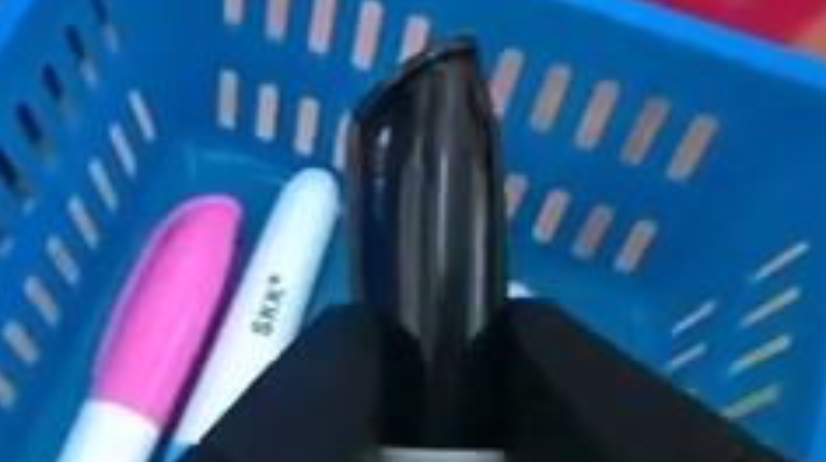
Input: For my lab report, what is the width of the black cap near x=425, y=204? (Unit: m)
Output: 0.013
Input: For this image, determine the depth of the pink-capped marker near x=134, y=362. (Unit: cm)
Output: 16.7
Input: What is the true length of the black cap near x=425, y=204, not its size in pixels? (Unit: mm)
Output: 36
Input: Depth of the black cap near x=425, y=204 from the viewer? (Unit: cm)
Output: 10.2
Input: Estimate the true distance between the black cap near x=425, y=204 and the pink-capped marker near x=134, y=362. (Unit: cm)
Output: 7.9
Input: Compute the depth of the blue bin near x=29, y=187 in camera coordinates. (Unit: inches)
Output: 6.1
